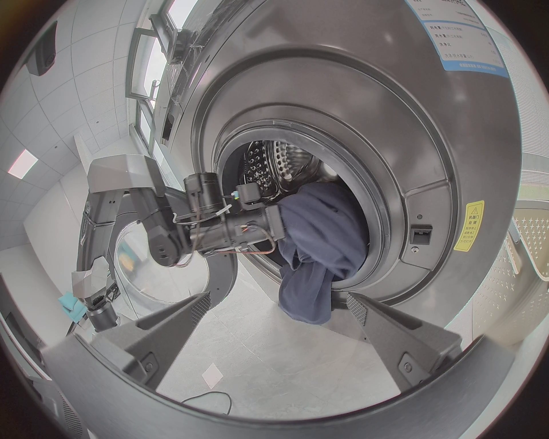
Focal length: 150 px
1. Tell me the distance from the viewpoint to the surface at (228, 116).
16.5 cm
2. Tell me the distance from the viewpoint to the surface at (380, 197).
11.9 cm
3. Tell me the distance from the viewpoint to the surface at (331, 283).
25.9 cm
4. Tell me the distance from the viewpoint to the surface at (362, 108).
8.5 cm
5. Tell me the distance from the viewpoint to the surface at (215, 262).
37.6 cm
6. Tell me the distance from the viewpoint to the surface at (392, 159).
9.5 cm
